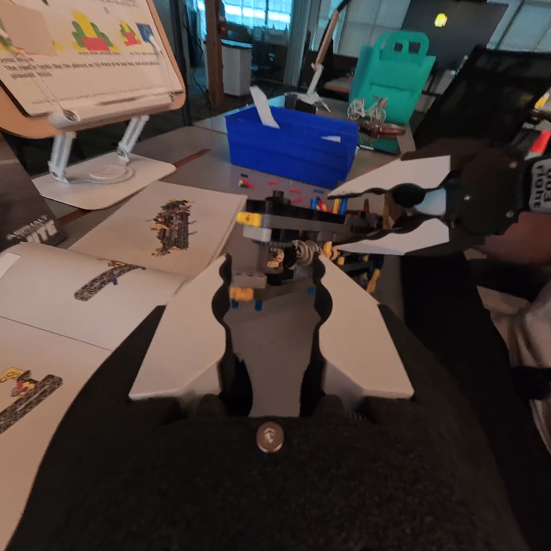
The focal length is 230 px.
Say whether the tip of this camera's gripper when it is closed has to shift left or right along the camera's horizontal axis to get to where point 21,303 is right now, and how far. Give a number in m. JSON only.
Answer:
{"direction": "left", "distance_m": 0.239}

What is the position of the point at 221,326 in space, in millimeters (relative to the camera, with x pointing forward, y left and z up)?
(82, 19, -18)

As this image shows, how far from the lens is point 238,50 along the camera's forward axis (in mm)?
4025

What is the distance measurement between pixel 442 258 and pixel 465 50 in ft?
22.606

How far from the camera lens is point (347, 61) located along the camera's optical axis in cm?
424.7

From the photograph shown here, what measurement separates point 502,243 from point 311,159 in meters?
0.365

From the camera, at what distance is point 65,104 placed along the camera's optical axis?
11.50 inches

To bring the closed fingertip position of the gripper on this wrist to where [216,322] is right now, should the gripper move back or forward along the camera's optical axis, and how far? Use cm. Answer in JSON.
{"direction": "back", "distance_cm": 6.9}

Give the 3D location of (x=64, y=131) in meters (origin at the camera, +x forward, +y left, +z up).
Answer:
(0.299, 0.274, 0.187)

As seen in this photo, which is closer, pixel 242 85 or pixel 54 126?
pixel 54 126

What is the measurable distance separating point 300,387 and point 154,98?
0.490 meters

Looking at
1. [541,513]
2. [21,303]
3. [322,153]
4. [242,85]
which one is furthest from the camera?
[242,85]

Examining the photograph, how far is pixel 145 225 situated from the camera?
364mm

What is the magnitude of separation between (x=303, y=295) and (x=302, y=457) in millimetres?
259

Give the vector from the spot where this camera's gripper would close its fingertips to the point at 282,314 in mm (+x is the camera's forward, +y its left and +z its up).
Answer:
(126, -9, -61)

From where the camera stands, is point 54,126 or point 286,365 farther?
point 54,126

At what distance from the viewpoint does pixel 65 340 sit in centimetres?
21.0

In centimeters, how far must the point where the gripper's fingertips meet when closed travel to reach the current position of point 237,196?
35.0

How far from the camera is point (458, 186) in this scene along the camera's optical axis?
0.196 meters

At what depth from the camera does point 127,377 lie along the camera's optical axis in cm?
6.5

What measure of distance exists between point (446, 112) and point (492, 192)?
1.326 meters

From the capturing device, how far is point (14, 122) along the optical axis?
0.846 feet

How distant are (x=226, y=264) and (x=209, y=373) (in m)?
0.063

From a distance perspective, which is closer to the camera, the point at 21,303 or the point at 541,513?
the point at 541,513

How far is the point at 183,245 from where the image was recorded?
0.340 m

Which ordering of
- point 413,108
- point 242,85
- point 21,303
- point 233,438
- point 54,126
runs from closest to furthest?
point 233,438 < point 21,303 < point 54,126 < point 413,108 < point 242,85

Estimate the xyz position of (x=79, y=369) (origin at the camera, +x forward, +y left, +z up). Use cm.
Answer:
(20.2, 17.2, -8.2)
